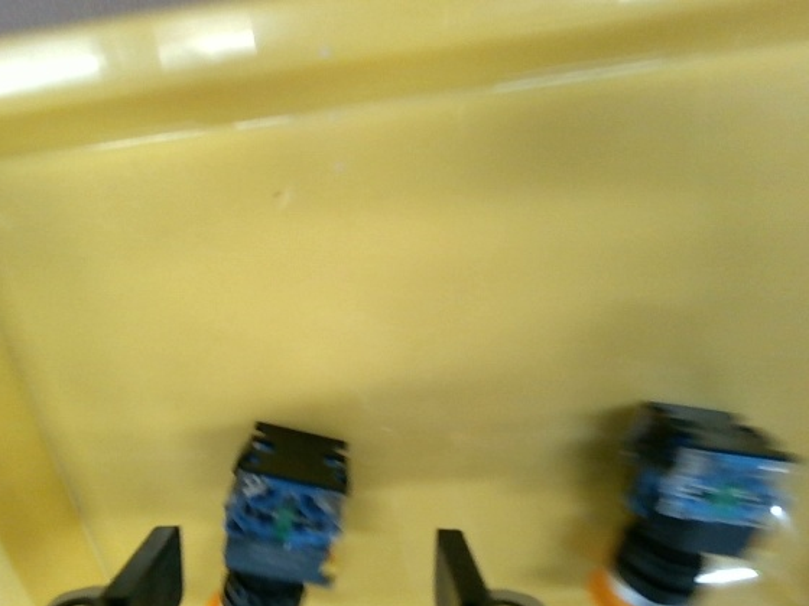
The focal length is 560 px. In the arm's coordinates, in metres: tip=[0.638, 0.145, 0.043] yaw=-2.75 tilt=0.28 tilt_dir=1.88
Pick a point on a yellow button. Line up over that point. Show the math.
Yellow button: pixel (285, 525)
Going straight down, the gripper lands at: (315, 527)
Offset right in the picture ≈ -0.009 m
Offset up in the picture ≈ 0.001 m
Picture right, in the arm's axes = (cos(yaw), sin(yaw)) = (cos(-2.75), sin(-2.75)) = (-0.924, -0.382)
Picture up, in the arm's axes = (-sin(yaw), cos(yaw)) = (0.382, -0.924)
Move = offset right × picture right + offset up × picture up = -0.009 × (-0.924, -0.382) + 0.001 × (0.382, -0.924) = (0.009, 0.003) m
Goal = tip + move = (0.638, 0.145) + (0.009, 0.003) = (0.647, 0.148) m
Length of the move = √(0.009² + 0.003²) = 0.009 m
Lined up to begin with (within 0.02 m)? 0.009 < 0.02, so yes
